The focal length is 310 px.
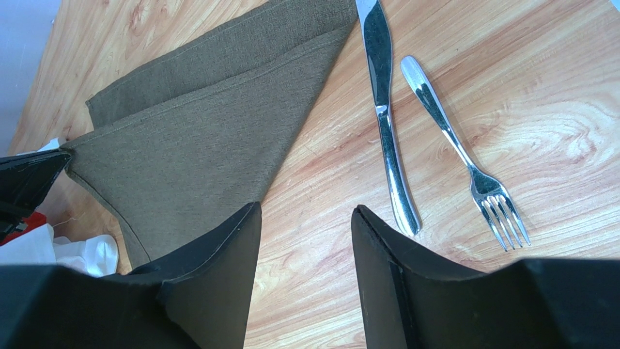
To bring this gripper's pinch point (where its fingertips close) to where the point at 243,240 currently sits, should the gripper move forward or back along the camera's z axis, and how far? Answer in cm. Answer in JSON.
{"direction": "back", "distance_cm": 3.9}

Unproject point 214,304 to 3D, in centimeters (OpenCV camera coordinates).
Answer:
(-2.3, 3.3, 7.8)

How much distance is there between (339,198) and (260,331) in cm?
22.7

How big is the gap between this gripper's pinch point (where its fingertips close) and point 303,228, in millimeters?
193

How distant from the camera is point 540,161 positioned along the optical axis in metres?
0.218

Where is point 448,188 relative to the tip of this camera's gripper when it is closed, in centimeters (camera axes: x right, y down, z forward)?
(11.7, -0.5, 10.4)

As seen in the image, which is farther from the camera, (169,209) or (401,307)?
(169,209)

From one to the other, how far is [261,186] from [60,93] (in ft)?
1.529

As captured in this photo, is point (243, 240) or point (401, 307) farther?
point (243, 240)

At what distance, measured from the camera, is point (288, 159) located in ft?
1.083

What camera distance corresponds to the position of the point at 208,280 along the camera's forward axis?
74mm

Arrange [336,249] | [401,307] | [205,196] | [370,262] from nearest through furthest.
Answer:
[401,307]
[370,262]
[336,249]
[205,196]

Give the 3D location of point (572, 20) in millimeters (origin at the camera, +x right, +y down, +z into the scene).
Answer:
(168, -97, 196)

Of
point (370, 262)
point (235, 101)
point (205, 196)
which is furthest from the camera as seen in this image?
point (205, 196)

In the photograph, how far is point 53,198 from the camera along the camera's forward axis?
2.182 ft

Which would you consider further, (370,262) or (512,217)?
(512,217)

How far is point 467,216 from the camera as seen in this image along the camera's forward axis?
0.822ft

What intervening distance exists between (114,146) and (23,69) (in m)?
0.274

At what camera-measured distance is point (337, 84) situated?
0.285m

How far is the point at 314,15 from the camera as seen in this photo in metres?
0.283

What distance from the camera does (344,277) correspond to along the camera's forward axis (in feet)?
1.058

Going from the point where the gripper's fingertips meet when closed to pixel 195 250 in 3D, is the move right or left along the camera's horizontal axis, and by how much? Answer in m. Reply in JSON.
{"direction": "left", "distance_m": 0.031}

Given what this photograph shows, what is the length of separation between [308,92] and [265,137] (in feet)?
0.235

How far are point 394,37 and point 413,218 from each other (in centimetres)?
15.2

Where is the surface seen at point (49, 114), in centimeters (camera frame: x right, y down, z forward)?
(-49.3, -11.3, 59.4)

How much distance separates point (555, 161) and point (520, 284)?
233 millimetres

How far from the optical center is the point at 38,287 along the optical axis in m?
0.033
